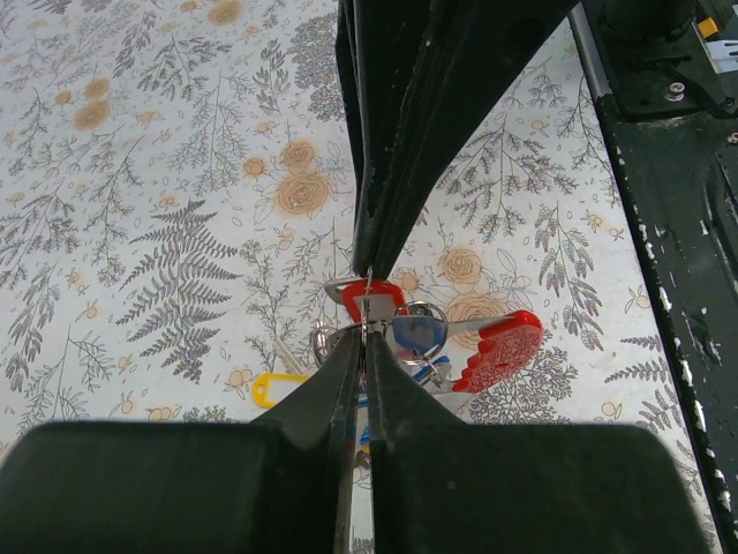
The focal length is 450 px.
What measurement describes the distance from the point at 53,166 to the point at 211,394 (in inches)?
11.81

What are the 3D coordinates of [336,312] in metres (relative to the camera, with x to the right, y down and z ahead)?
(-0.025, 0.020, 0.310)

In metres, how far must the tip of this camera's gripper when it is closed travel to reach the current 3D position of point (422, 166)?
0.063

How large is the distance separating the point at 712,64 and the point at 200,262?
1.373 ft

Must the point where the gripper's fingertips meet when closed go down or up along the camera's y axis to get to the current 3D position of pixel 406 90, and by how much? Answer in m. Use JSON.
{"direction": "up", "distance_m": 0.061}

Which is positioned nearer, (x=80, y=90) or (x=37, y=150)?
(x=37, y=150)

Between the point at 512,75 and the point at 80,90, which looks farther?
the point at 80,90

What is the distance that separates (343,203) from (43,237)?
0.269 meters

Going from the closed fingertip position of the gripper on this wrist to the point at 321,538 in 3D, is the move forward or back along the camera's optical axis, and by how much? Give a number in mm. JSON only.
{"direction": "back", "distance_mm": 87}

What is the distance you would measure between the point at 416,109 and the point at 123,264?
33.4cm

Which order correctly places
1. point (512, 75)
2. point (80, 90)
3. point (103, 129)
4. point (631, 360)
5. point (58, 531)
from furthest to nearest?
point (80, 90) > point (103, 129) > point (631, 360) > point (512, 75) > point (58, 531)

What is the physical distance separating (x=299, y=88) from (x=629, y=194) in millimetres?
294

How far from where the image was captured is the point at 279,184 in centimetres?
36.9

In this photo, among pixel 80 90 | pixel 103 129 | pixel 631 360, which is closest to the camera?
pixel 631 360

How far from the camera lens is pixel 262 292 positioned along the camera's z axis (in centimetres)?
32.6

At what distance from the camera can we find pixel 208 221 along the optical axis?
364 mm

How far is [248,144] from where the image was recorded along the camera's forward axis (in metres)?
0.395

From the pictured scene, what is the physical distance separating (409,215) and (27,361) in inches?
13.88

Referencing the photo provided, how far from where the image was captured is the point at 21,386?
0.326m

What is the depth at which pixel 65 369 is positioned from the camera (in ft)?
1.069

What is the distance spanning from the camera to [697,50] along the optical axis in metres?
0.343

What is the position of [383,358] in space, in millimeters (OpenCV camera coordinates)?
(3, 19, 116)

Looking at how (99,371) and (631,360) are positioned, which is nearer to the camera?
(631,360)

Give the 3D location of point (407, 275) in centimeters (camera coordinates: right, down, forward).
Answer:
(2.5, -0.5, 31.3)

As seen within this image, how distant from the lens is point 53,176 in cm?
42.1

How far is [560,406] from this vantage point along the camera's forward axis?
259 millimetres

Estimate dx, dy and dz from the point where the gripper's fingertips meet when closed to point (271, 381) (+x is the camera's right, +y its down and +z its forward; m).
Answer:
(-0.062, 0.046, 0.146)
